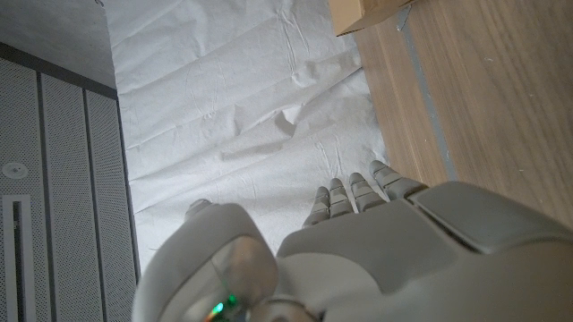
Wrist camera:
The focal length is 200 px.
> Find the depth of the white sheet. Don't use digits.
sixty-three centimetres
